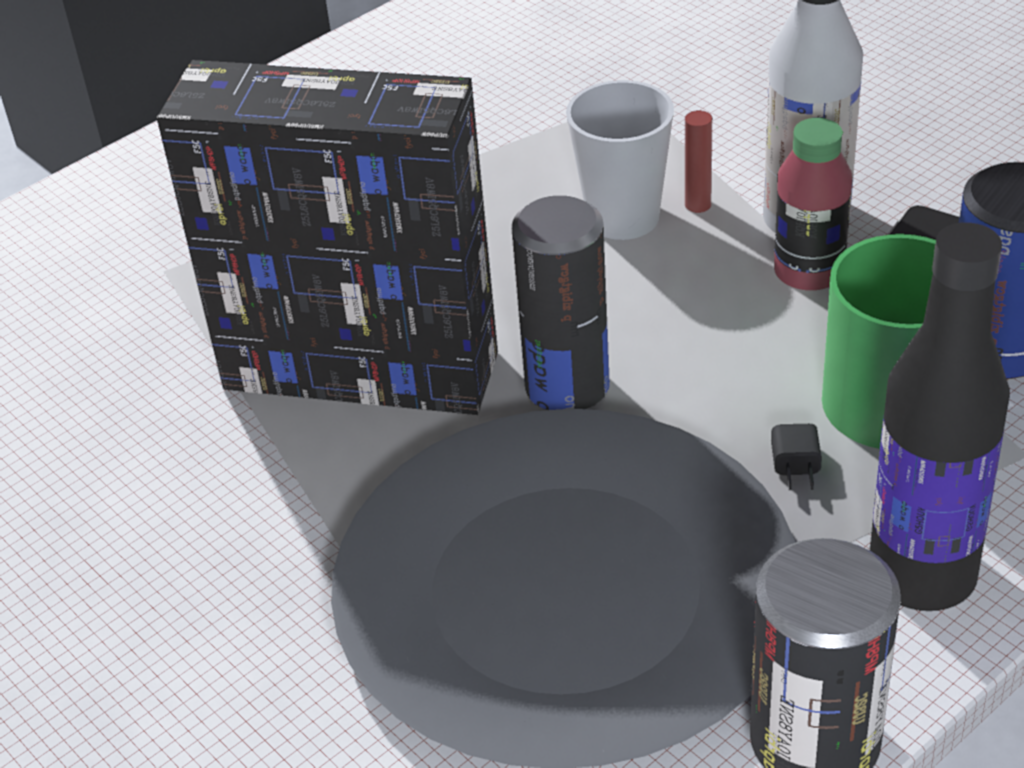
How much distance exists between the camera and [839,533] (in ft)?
3.268

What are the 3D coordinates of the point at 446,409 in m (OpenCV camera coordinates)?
(-0.041, 0.016, 1.087)

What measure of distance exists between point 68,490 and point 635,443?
34.3 centimetres

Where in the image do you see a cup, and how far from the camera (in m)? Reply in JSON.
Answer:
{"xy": [622, 163], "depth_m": 1.150}

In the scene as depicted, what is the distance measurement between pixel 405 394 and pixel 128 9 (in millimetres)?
1537

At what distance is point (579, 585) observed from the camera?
0.976 m

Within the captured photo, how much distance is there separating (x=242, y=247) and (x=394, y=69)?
39.2 cm

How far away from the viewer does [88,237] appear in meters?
1.246

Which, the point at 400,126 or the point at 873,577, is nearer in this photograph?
the point at 873,577

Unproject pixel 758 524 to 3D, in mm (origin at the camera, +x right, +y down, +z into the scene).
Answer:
(138, 79, 987)

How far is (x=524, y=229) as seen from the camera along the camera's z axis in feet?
3.287

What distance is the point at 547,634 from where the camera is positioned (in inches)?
37.48

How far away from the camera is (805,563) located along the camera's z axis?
0.823 m

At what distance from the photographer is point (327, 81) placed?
0.991 m

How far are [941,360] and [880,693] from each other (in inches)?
6.37

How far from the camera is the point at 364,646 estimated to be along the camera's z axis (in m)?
0.941

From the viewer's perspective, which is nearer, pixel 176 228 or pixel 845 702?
pixel 845 702

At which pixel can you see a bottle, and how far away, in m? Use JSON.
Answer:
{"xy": [812, 206], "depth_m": 1.105}

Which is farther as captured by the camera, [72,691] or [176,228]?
[176,228]
